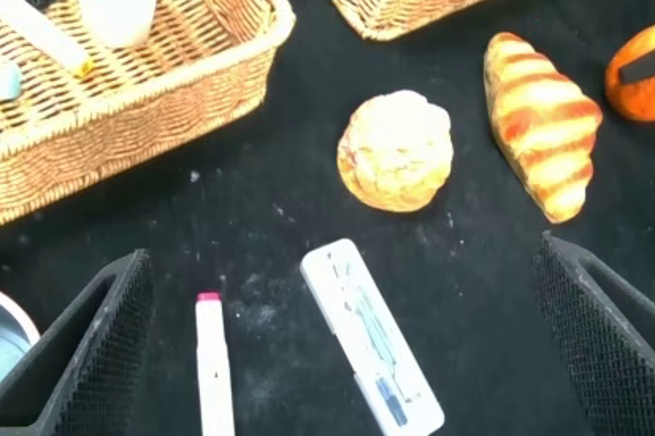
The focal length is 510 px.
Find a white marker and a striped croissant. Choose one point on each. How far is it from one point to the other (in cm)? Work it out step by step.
White marker: pixel (213, 359), depth ≈ 27.2 cm
Striped croissant: pixel (544, 118), depth ≈ 36.3 cm
Gap across the image ≈ 27.1 cm
Depth gap = 36.3 - 27.2 = 9.1 cm
Total distance = √(gap across the image² + depth gap²) = √(27.1² + 9.1²) = 28.6 cm
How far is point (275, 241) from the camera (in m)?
0.32
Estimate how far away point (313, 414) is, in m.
0.29
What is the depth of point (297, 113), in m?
0.35
